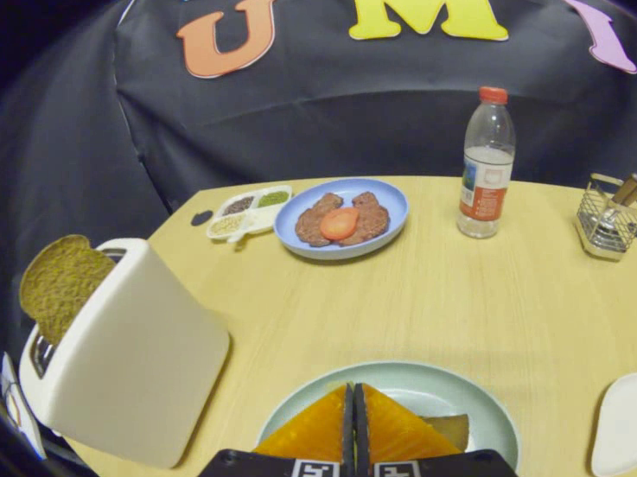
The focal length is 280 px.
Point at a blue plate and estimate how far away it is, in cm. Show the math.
Position in the image: (347, 188)
Opposite edges: (277, 233), (407, 204)
Size in the image = √((407 − 277)² + (233 − 204)²) = 133 px
True size ≈ 21.0 cm
Distance = focal length × true size / size in the image = 280 × 21.0 / 133 = 44.2 cm
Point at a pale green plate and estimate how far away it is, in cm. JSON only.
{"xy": [435, 393], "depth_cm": 20.4}
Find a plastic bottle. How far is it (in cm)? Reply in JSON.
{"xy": [488, 138], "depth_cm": 26.5}
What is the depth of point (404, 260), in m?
0.362
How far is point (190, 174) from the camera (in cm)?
70.3
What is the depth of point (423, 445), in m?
0.083
